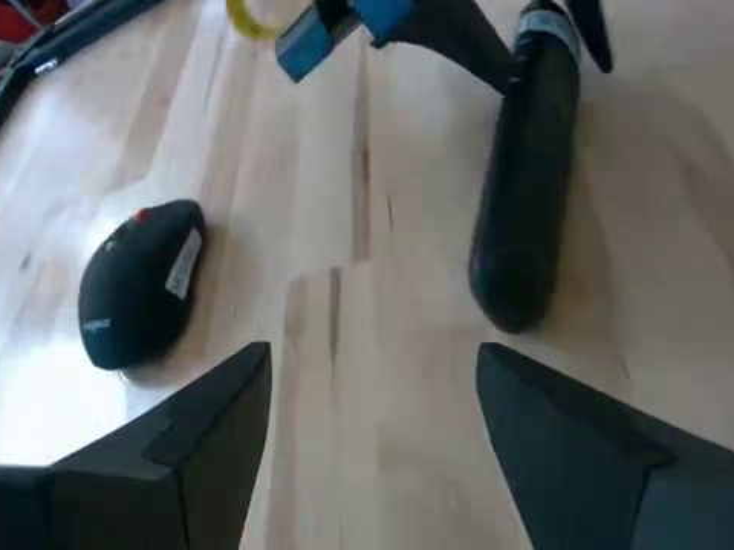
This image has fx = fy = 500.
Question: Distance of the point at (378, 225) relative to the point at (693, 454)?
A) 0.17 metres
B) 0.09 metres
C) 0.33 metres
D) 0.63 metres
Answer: A

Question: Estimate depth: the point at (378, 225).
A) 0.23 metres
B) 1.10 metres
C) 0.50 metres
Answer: A

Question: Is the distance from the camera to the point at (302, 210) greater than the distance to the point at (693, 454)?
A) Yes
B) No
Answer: A

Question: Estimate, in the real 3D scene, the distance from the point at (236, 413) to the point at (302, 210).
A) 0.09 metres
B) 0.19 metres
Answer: B

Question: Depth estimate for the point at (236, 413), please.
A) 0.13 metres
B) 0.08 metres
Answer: B

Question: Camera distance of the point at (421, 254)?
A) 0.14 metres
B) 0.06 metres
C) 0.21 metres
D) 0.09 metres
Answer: C

